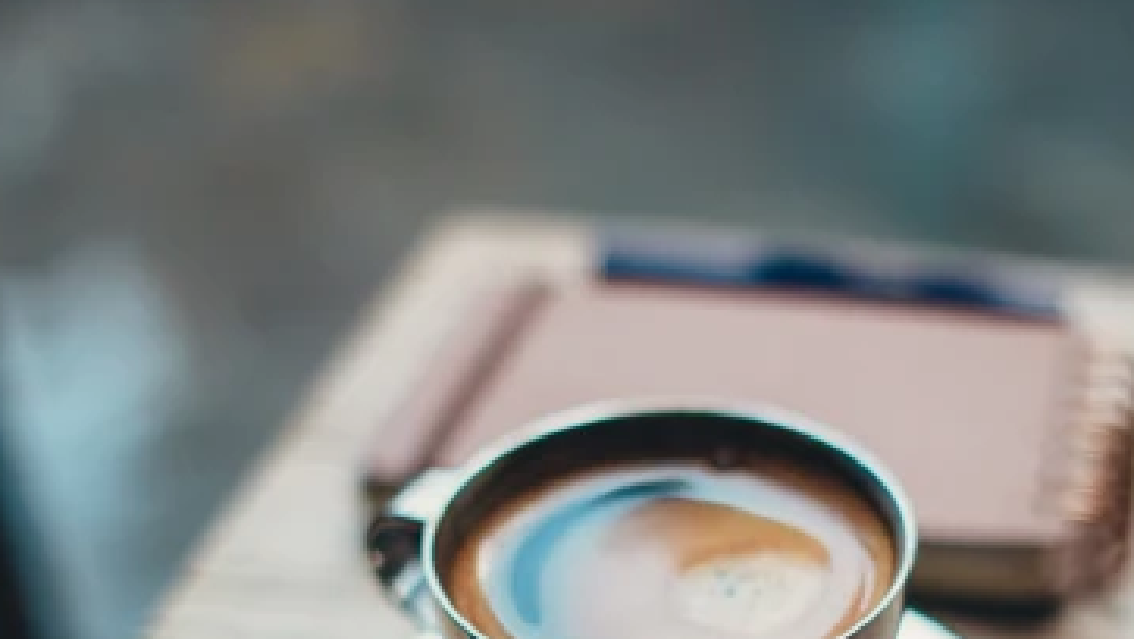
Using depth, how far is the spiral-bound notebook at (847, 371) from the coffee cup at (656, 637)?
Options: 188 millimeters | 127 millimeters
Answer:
127 millimeters
